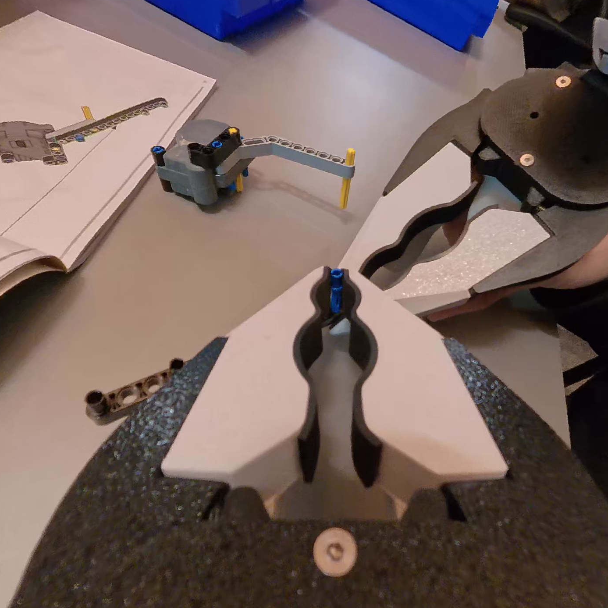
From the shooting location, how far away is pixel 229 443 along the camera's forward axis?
7.0 centimetres

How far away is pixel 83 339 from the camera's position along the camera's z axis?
161 millimetres

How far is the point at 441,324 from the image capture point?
0.213 m

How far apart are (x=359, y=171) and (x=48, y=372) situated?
23.4 cm

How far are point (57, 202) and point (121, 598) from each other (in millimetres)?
196

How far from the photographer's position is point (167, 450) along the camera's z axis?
2.76 inches

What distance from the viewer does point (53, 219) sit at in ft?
0.607

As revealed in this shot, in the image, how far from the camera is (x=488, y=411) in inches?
2.82

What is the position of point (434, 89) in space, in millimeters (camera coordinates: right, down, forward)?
(154, -249, 401)

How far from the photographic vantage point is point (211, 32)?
0.322 meters

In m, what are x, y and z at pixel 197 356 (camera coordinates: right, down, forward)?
(-0.027, 0.014, 0.094)

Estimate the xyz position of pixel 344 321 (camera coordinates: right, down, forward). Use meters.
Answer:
(0.022, 0.009, 0.176)

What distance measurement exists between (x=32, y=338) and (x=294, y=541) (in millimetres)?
154

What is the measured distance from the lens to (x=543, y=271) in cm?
13.6

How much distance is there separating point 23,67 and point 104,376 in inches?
8.51

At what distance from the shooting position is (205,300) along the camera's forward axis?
0.606ft

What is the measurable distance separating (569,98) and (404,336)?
142 mm
